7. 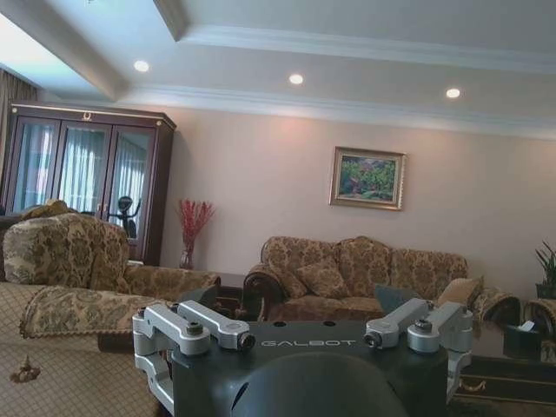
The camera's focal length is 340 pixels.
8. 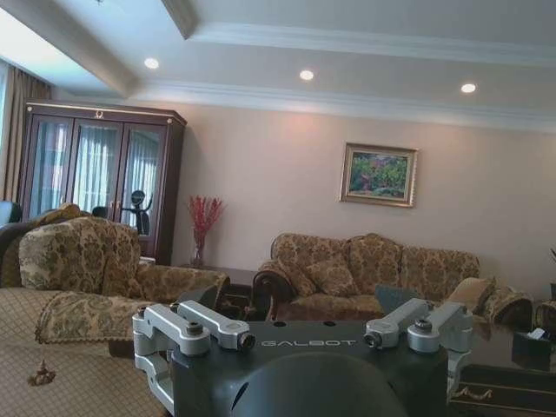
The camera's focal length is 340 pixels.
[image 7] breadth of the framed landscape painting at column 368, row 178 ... 0.79 m
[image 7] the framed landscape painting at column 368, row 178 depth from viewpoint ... 3.79 m
